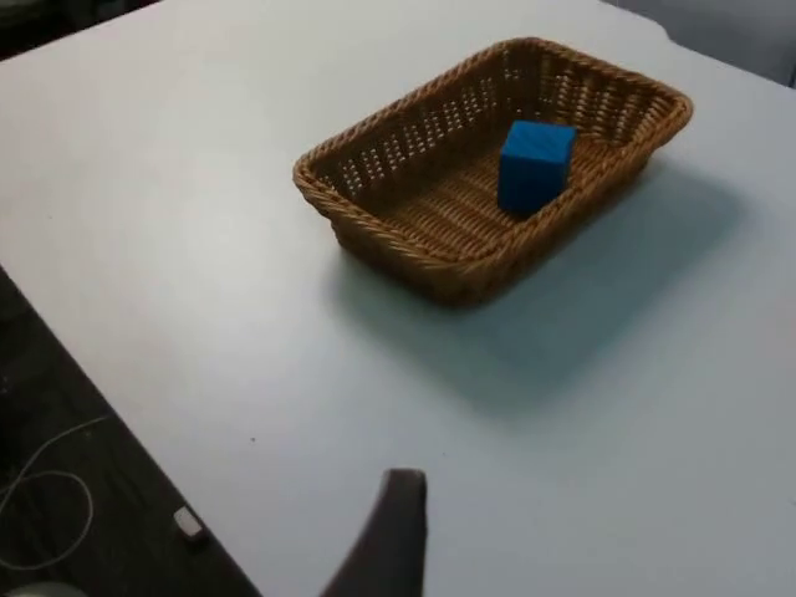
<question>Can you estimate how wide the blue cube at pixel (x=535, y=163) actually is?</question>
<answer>Just about 53mm.</answer>
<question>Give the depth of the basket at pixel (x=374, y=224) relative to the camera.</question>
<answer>About 528mm from the camera.</answer>
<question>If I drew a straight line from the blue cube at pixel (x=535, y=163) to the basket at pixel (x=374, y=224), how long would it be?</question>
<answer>Straight line: 144mm.</answer>
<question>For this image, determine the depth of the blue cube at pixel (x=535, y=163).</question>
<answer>I'd estimate 584mm.</answer>
